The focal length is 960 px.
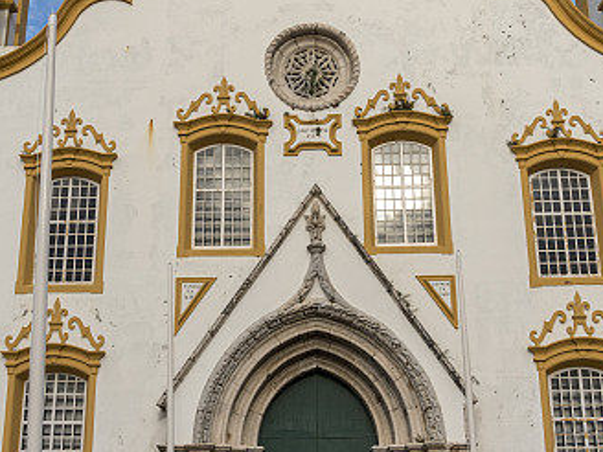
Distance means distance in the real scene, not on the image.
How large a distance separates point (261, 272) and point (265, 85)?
3.41 metres

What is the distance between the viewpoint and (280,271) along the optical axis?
15.8 m

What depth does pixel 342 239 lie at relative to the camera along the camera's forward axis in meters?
15.9

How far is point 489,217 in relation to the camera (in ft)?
53.3

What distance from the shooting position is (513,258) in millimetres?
16040

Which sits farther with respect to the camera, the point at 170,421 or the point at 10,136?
the point at 10,136

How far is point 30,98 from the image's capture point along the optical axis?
17.0 m

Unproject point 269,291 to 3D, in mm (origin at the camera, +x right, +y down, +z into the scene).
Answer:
(-524, 1039, 15704)

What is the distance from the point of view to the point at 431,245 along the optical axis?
16170 mm

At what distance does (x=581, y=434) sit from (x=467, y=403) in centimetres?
231

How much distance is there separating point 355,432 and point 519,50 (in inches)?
285

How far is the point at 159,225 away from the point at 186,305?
1.48 metres

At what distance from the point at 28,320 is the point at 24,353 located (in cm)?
56

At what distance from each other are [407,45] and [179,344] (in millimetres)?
6567

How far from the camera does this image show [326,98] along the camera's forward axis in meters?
16.8

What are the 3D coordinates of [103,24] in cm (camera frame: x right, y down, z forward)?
(-360, -366, 1721)

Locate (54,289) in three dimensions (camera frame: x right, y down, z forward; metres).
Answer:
(-4.09, 1.03, 16.00)

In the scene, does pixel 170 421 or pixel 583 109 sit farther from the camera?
pixel 583 109

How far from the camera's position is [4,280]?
16.1 m

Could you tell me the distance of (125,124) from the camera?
657 inches
